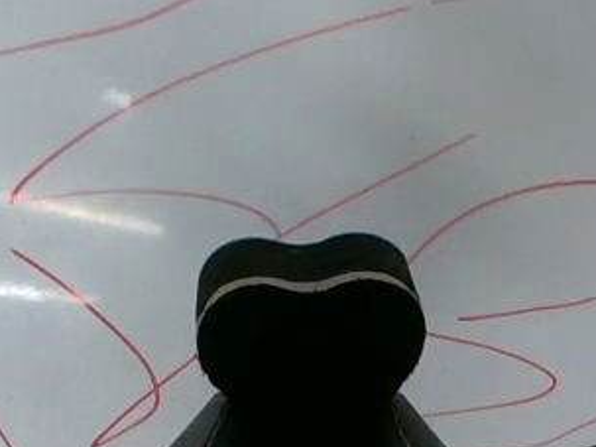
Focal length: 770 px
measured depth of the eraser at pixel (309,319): 13.0 cm
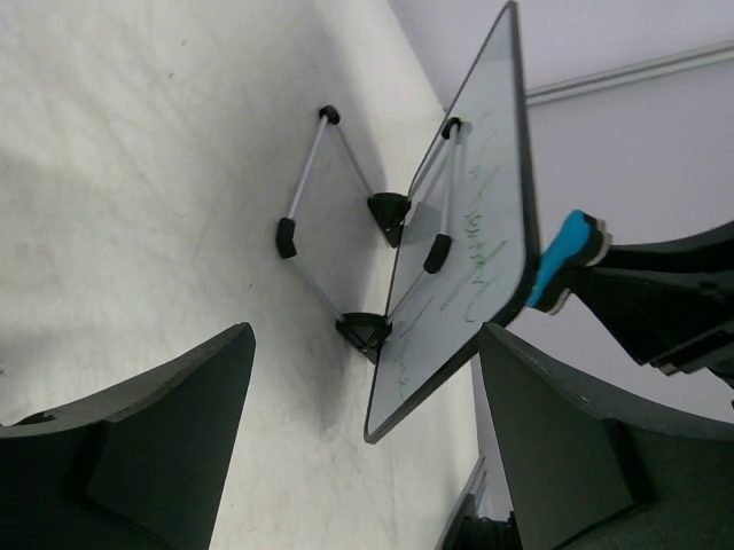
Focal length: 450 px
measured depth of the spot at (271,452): 25.2 cm
